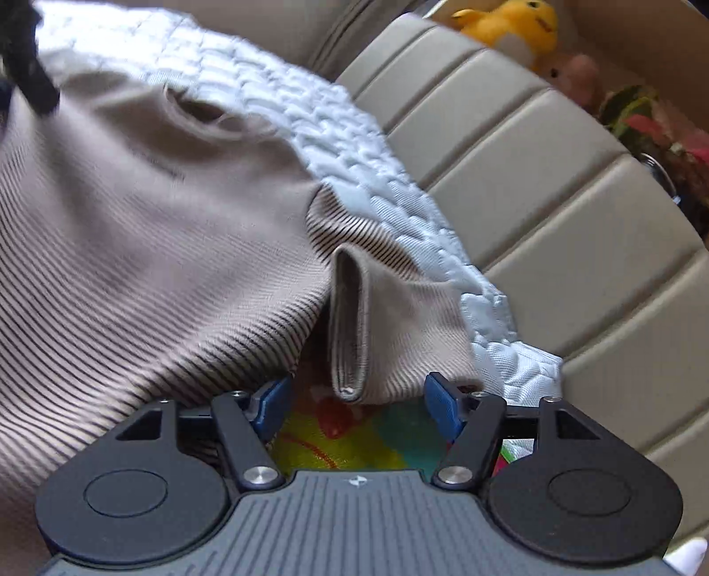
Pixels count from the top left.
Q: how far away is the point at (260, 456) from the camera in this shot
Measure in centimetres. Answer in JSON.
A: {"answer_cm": 6.4}
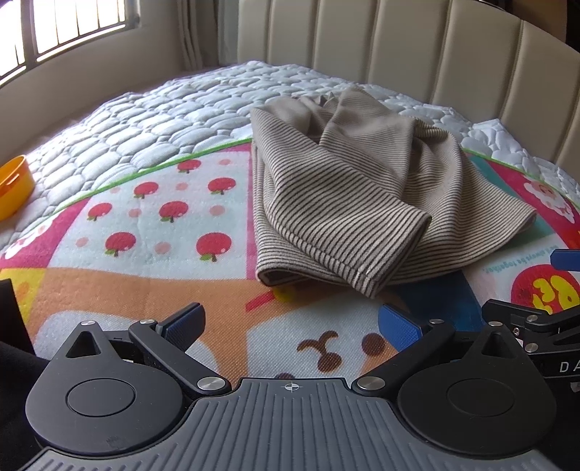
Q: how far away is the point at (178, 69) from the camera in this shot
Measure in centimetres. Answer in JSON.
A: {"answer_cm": 132.8}
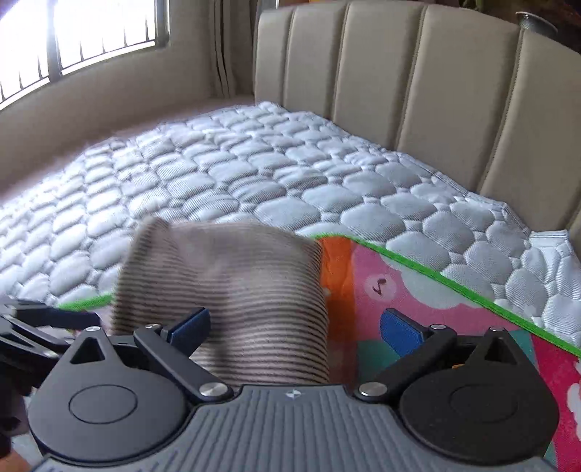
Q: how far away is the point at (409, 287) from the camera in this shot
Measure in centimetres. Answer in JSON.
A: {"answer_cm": 23.8}
